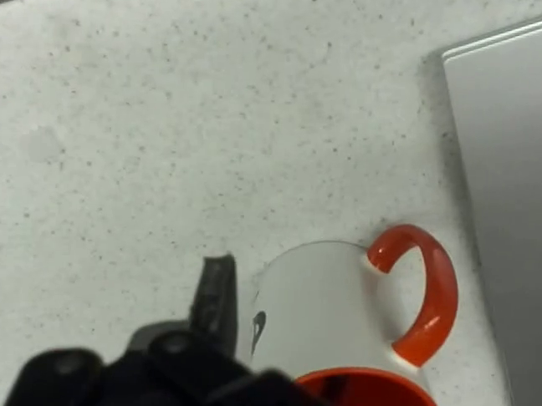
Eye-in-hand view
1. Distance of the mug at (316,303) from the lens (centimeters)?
28.0 cm
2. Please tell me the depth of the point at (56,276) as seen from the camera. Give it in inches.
13.3 in
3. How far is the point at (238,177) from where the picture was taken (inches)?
12.2 in
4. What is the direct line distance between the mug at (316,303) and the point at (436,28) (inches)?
5.3 in
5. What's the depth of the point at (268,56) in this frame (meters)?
0.281 m
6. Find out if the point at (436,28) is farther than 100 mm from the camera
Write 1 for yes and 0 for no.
1
